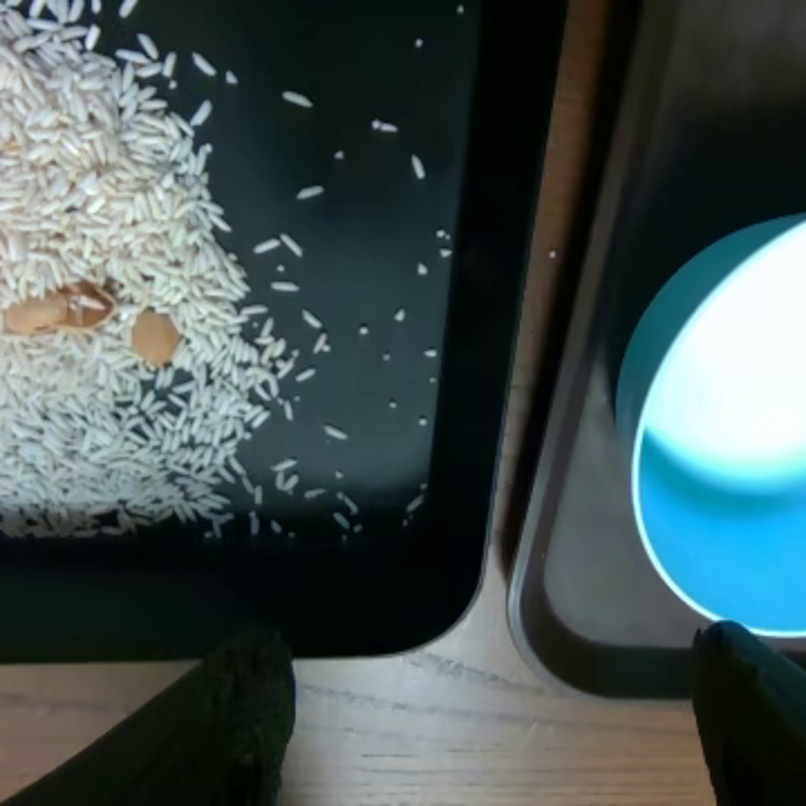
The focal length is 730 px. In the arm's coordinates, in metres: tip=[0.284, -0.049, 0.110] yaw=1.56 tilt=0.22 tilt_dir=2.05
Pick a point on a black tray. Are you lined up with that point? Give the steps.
Black tray: at (746, 142)
Going straight down, the gripper lands at: (400, 380)
Offset right in the picture: about 0.095 m
Offset up in the picture: about 0.064 m
Picture right, in the arm's axes = (cos(yaw), sin(yaw)) = (cos(1.56), sin(1.56)) = (0.011, 1.000)
Picture up, in the arm's axes = (-sin(yaw), cos(yaw)) = (-1.000, 0.011)
Move = offset right * picture right + offset up * picture up = 0.095 * (0.011, 1.000) + 0.064 * (-1.000, 0.011) = (-0.063, 0.096) m
New position = tip + move = (0.284, -0.049) + (-0.063, 0.096) = (0.221, 0.047) m
Distance to move = sqrt((-0.063)^2 + 0.096^2) = 0.115 m
Lined up (within 0.02 m)? 0.115 >= 0.02, so no
